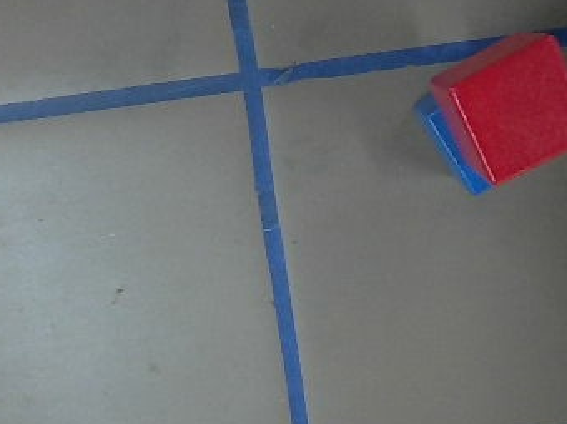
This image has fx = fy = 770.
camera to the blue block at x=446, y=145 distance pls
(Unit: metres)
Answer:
About 0.380 metres
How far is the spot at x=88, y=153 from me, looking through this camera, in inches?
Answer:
About 17.1 inches
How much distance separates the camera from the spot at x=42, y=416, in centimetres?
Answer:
About 47.2 centimetres
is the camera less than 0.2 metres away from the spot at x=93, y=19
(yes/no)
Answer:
No
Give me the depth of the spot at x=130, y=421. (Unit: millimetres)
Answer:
About 472 millimetres
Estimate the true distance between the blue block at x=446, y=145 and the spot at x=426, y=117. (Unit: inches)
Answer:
About 0.7 inches
